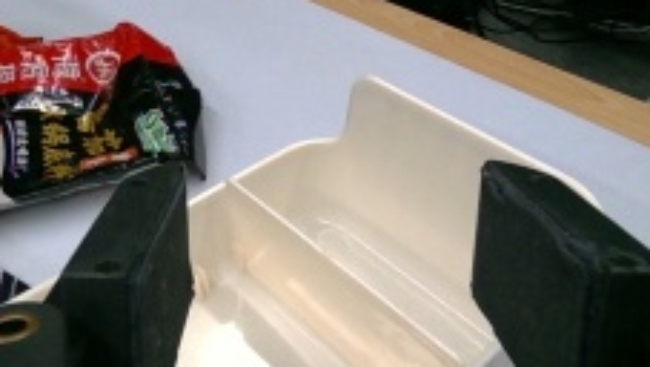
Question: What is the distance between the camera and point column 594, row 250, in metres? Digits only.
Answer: 0.075

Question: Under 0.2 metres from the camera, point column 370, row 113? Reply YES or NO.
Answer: NO

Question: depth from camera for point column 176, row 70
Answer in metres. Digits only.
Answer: 0.403

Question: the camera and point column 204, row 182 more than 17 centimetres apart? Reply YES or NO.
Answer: YES

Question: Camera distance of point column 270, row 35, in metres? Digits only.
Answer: 0.484

